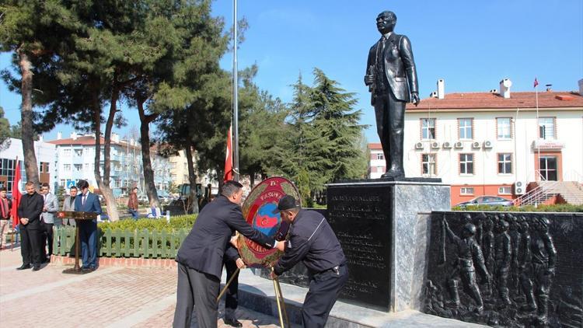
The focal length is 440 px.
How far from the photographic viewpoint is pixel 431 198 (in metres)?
5.72

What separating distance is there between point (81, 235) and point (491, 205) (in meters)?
24.2

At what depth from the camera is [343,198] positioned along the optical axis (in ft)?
20.3

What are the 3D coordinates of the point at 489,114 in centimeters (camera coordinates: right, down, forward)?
(1845, -460, 4103)

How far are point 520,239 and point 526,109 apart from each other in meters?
41.2

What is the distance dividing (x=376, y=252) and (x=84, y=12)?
14.3 meters

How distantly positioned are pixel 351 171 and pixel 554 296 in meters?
24.7

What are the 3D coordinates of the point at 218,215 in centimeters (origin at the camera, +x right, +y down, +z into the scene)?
(-77, 54, 464)

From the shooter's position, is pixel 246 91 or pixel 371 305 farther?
pixel 246 91

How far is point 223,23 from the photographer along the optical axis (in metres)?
22.9

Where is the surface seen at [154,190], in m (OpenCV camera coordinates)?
(-7.35, 1.44, 23.56)

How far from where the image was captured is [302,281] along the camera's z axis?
7035 mm

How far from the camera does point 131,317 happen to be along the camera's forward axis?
640 centimetres

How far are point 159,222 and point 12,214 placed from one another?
5.88 meters

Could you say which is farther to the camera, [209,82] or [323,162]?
[323,162]

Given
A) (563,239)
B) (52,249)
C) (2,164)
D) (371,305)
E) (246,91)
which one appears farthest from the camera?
(2,164)

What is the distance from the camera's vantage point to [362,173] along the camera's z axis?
99.3 feet

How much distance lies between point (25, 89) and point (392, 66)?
13.8m

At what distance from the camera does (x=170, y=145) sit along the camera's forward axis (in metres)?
30.1

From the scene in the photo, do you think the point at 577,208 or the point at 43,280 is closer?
the point at 43,280

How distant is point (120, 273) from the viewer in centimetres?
990

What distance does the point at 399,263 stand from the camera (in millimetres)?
5359

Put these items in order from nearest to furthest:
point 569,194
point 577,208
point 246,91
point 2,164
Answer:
point 577,208 → point 246,91 → point 569,194 → point 2,164
